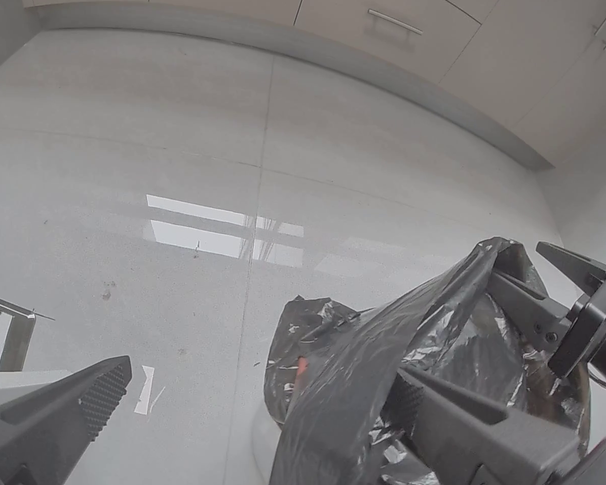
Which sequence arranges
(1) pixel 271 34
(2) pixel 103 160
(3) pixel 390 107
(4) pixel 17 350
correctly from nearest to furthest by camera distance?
1. (4) pixel 17 350
2. (2) pixel 103 160
3. (1) pixel 271 34
4. (3) pixel 390 107

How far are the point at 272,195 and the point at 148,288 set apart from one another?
24.7 centimetres

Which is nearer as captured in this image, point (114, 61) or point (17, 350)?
point (17, 350)

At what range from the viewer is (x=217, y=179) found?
16.18 inches

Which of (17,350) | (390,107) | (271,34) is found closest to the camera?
(17,350)

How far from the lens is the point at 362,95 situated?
0.70 metres

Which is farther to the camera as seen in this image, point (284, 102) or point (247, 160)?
point (284, 102)

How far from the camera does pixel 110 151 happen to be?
0.36m

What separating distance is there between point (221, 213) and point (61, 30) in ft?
2.76

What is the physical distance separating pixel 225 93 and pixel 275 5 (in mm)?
266

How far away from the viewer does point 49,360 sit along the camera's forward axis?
212 millimetres

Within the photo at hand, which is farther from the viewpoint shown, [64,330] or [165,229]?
[165,229]

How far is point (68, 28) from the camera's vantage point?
1.438 feet

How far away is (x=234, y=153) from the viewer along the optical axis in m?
0.45

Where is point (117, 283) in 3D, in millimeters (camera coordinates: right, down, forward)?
(-241, 57, 288)

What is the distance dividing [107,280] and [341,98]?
68.1 centimetres

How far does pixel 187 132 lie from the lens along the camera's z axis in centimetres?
43.0

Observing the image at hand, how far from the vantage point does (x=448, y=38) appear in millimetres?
549

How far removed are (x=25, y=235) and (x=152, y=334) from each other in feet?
0.83

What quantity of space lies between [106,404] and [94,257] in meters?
0.31

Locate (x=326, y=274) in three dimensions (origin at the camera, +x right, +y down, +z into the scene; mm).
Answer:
(36, 50, 411)

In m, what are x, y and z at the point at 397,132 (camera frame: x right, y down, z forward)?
(0.264, -0.291, 0.674)

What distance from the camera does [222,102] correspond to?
495mm
